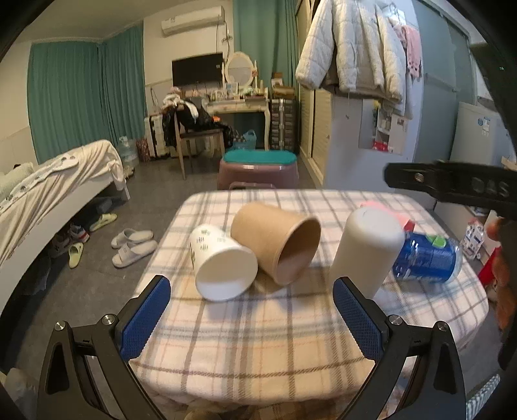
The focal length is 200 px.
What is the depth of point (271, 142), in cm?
225.9
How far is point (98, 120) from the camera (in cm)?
231.8
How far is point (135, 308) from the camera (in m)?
0.072
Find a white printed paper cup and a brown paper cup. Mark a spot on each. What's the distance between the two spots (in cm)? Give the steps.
White printed paper cup: at (223, 263), depth ≈ 20.1 cm
Brown paper cup: at (278, 241), depth ≈ 19.7 cm
Offset in the image plane ≈ 6.0 cm
Depth offset = 20.1 − 19.7 = 0.4 cm
Total distance = √(offset in the image plane² + depth offset²) = √(6.0² + 0.4²) = 6.0 cm
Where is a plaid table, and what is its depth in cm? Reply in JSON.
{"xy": [258, 340], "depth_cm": 17.8}
